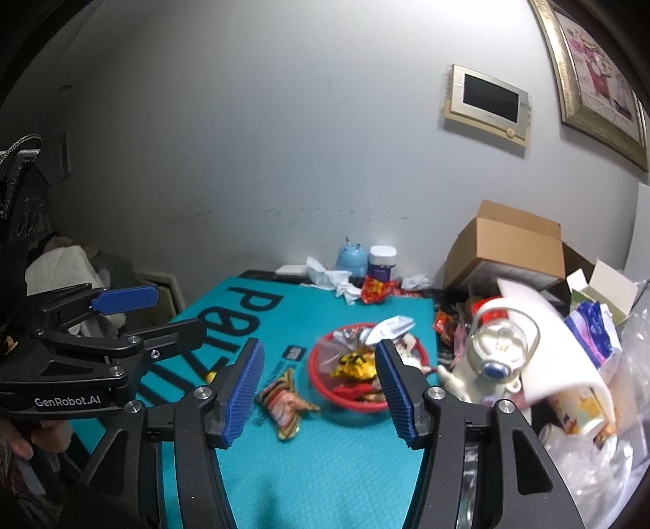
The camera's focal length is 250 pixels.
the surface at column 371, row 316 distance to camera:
53.6 cm.
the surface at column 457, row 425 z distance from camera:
5.9 cm.
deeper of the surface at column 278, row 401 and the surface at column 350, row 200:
The surface at column 350, row 200.
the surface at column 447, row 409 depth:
6.7 cm.
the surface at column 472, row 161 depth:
48.1 cm.
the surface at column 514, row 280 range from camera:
39.9 cm.
